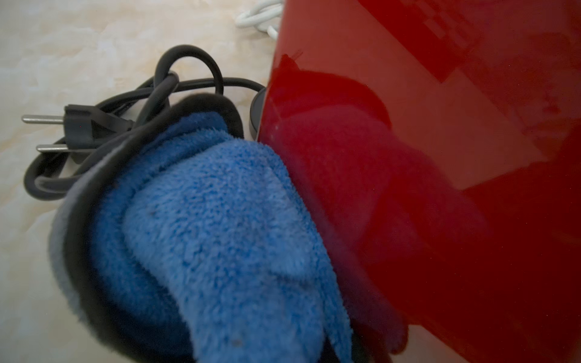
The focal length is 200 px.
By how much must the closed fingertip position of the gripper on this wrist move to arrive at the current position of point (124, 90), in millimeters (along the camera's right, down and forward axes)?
(-137, -118, 74)

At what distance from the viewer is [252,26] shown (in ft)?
0.651

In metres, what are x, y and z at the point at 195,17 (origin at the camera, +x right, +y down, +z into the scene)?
(-0.094, -0.152, 0.207)

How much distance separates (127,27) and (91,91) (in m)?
0.072

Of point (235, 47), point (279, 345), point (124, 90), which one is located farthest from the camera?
point (235, 47)

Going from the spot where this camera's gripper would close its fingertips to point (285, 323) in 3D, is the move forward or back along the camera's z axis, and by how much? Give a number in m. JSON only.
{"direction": "back", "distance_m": 0.047}

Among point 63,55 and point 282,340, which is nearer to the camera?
point 282,340

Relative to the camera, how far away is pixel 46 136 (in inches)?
5.84

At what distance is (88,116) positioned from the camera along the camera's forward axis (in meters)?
0.122

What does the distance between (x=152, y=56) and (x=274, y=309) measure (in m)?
0.225

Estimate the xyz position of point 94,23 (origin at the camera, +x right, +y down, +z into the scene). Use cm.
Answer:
(-17.7, -13.2, 18.6)

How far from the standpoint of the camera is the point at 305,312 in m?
0.055

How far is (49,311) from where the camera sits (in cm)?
12.0

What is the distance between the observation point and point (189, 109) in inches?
2.77

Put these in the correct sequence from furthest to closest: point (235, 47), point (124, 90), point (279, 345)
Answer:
point (235, 47), point (124, 90), point (279, 345)

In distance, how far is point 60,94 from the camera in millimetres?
160

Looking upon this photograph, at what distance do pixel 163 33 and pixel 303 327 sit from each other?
25.1cm

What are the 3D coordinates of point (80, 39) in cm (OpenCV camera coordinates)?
(-18.2, -11.3, 17.9)

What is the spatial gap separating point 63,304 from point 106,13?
0.231m

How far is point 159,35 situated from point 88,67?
0.213ft

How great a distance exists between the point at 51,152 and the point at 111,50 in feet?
0.335

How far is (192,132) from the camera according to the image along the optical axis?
7.3 centimetres

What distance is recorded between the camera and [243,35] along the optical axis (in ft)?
0.688

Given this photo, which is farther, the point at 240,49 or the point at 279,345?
the point at 240,49

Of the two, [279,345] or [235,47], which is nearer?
[279,345]

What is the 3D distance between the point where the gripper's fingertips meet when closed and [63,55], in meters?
0.251
